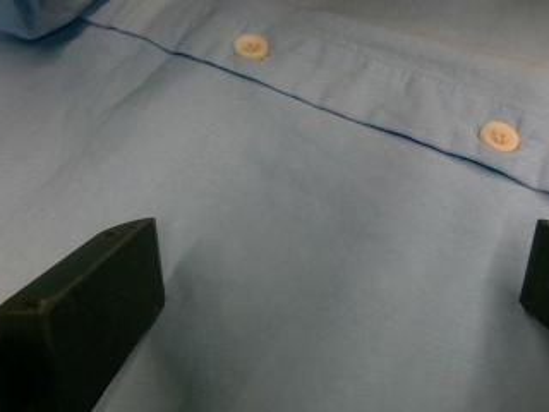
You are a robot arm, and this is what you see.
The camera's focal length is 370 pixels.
<question>Please tell me the depth of the button at pixel x=496, y=134 as seen from the camera. Answer in inches. Answer in JSON.</question>
<answer>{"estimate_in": 5.7}</answer>
<question>is the button at pixel x=496, y=134 thinner than 1 inch across
Answer in JSON.</question>
<answer>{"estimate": true}</answer>
<question>Length of the straight line joining the button at pixel x=496, y=134 and the cloth at pixel x=330, y=194 (inches)? Answer in JSON.</question>
<answer>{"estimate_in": 3.0}</answer>
